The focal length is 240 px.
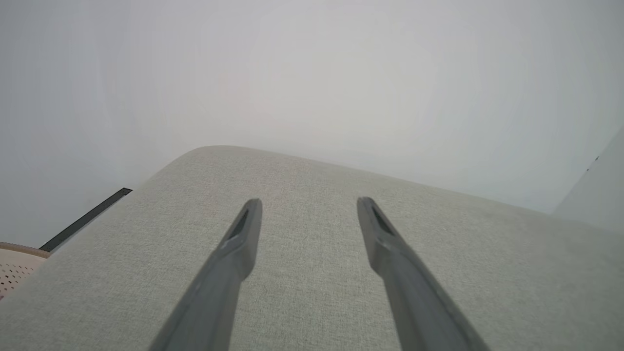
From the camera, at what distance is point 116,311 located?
195 millimetres

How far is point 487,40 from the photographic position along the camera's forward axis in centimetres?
51.8

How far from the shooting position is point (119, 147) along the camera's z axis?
772mm

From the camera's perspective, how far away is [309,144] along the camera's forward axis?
2.229 feet

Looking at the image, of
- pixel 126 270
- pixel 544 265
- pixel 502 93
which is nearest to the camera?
pixel 126 270

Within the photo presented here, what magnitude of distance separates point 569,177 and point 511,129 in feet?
0.888

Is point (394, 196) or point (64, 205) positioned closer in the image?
point (394, 196)

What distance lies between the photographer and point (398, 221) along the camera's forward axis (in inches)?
13.85

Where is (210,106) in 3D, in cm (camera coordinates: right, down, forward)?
(-27.3, -16.9, 66.4)

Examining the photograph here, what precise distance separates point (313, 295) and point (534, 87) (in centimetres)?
71.5

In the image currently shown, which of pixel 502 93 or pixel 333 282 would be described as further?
pixel 502 93

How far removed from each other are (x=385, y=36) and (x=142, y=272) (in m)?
0.603

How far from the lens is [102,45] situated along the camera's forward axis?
0.615m

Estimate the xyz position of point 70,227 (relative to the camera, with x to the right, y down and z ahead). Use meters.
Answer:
(-0.765, 0.193, 0.738)

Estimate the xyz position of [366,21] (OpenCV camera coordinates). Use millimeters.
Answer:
(127, -322, 524)

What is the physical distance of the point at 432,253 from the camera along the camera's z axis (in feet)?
0.991

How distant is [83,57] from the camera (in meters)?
0.614

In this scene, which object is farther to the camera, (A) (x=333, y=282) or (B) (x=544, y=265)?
(B) (x=544, y=265)

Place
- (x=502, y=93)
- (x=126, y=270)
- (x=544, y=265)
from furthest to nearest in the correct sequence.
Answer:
(x=502, y=93)
(x=544, y=265)
(x=126, y=270)

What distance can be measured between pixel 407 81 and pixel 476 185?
38.5cm

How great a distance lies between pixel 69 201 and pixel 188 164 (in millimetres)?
609

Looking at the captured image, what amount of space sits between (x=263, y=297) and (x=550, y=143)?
83.1 cm

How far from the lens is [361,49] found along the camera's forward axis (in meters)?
0.554
